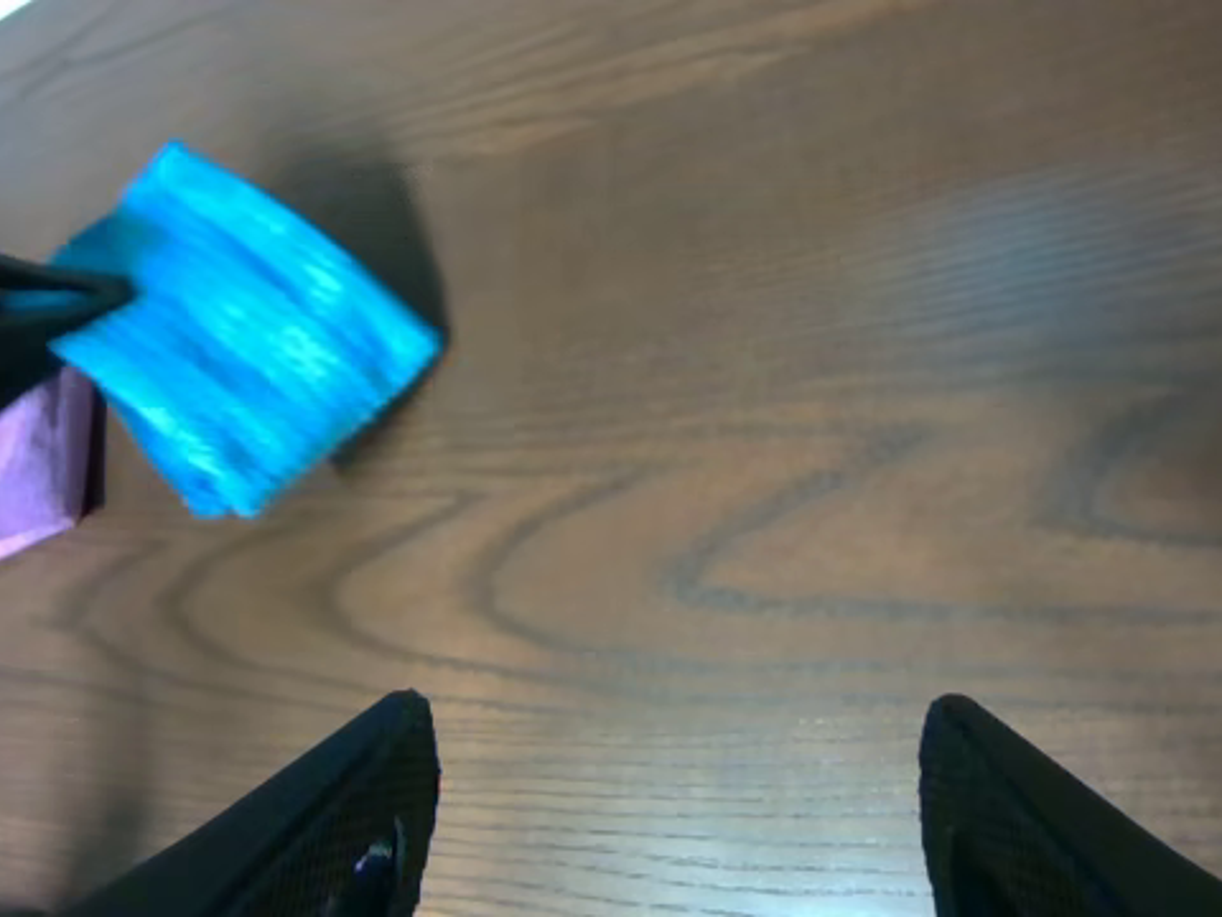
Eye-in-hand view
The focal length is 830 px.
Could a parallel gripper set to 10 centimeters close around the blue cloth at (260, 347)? no
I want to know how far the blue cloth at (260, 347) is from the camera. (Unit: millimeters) 361 millimeters
